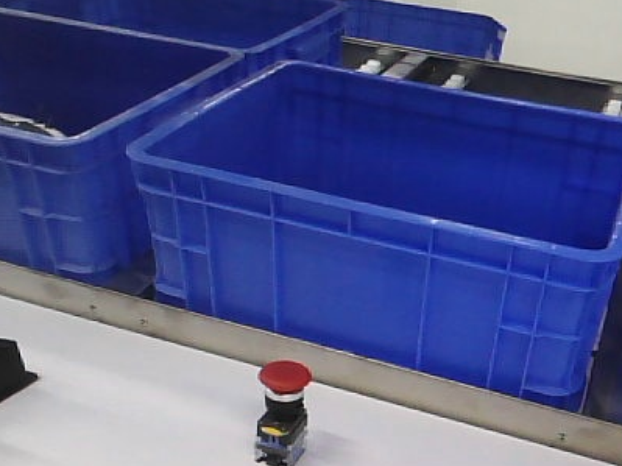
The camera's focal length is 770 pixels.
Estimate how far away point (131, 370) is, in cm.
68.7
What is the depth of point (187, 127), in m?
0.725
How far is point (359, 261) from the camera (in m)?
0.634
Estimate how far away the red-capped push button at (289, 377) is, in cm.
54.8
